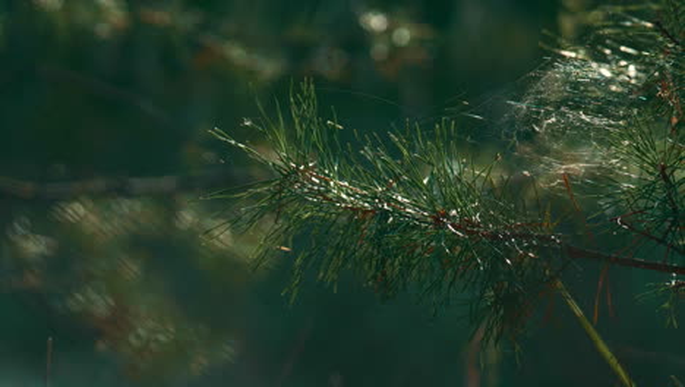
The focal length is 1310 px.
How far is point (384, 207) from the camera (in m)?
0.743
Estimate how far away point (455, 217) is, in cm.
74.5
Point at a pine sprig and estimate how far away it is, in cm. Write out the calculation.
Position in the image: (398, 214)
Opposite edges: (214, 132), (548, 279)
Span in the image = √((548 - 214)² + (279 - 132)²) = 365 px
Physical span ≈ 21.0 cm
Distance = focal length · physical span / span in the image = 1310 · 21.0 / 365 = 75.4 cm
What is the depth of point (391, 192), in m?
0.749
